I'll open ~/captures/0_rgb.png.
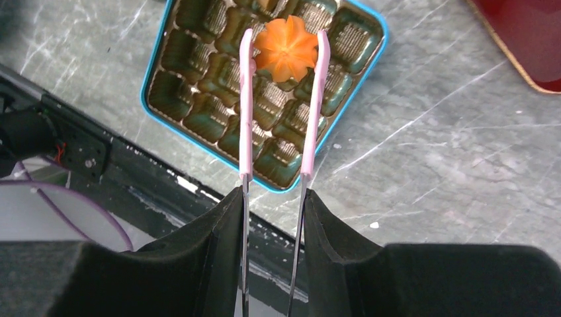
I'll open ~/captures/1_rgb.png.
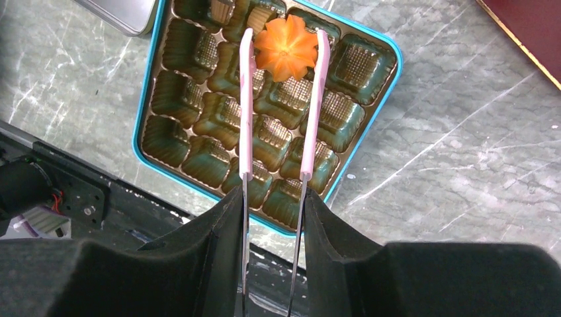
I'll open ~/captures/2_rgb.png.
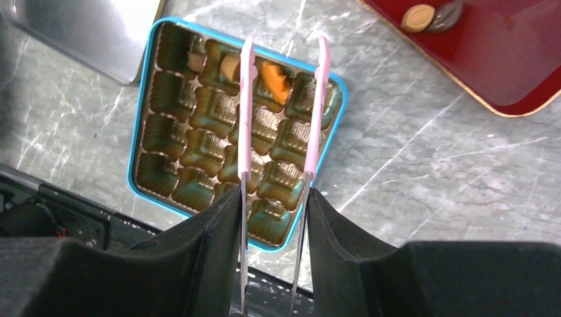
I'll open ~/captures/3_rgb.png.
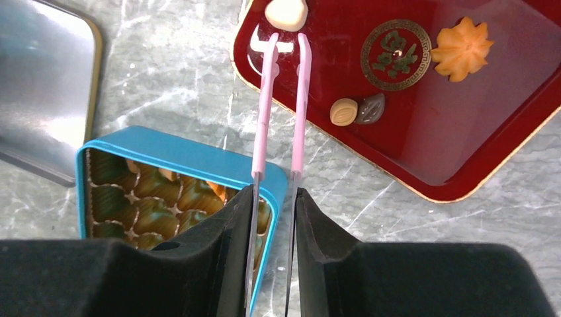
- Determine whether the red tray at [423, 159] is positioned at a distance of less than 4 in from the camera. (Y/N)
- N
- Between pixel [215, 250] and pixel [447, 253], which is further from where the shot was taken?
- Pixel [215, 250]
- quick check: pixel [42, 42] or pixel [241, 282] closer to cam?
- Pixel [241, 282]
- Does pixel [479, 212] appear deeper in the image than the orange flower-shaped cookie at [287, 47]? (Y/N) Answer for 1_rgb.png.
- Y
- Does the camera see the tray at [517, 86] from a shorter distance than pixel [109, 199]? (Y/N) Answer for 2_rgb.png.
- Y
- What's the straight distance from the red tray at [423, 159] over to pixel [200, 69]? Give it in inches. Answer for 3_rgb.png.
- About 8.6 in
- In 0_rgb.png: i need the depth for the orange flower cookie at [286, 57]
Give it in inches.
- About 7.2 in
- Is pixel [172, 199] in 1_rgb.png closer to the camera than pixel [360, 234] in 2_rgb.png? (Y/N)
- N
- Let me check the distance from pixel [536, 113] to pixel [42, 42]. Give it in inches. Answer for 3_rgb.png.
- About 17.5 in
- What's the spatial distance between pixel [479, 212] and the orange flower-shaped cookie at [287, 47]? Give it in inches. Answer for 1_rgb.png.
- About 9.5 in
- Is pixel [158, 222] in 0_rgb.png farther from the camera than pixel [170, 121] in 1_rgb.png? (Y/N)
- Y
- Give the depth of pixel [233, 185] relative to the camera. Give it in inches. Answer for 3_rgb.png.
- About 9.1 in
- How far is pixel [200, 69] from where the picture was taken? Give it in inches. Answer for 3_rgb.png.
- About 10.4 in
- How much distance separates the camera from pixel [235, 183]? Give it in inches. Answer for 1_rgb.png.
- About 11.1 in
